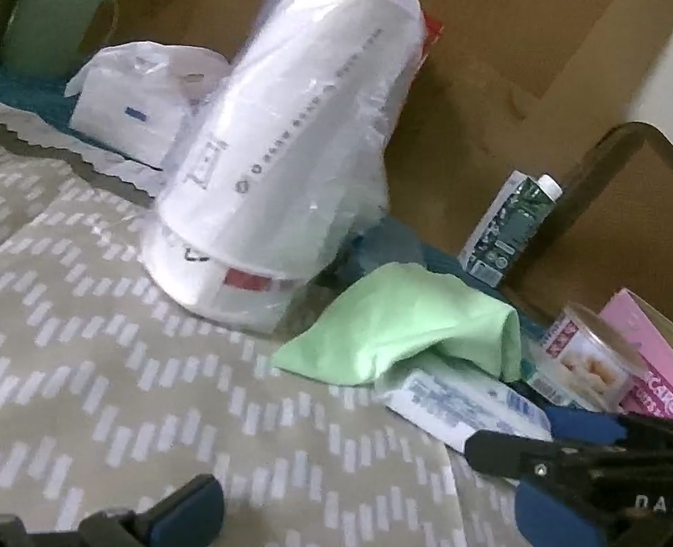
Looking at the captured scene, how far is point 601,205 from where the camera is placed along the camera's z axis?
22.12 inches

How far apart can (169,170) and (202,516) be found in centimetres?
15.0

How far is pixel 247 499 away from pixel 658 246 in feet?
1.981

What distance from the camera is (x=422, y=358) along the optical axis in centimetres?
25.7

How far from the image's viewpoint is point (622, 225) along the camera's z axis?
56.5 cm

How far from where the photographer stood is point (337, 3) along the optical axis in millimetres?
185

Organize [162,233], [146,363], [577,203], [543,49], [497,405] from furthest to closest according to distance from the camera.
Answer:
1. [577,203]
2. [543,49]
3. [497,405]
4. [162,233]
5. [146,363]

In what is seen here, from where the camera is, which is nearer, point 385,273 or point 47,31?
point 385,273

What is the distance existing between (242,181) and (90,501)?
13.0 centimetres

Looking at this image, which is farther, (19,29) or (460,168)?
(460,168)

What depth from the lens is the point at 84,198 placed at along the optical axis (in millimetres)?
254

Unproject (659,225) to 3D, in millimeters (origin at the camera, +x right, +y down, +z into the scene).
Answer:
(391, -73, 560)

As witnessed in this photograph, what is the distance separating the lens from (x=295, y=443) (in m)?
0.187

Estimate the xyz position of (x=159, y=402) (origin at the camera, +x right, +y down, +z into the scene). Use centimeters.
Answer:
(-6.1, 4.2, 17.0)

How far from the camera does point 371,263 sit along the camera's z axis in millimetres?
285

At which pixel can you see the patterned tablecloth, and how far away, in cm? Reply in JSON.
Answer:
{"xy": [9, 383], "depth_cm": 14.2}

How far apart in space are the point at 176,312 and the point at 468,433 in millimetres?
141

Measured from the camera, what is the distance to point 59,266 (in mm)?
201
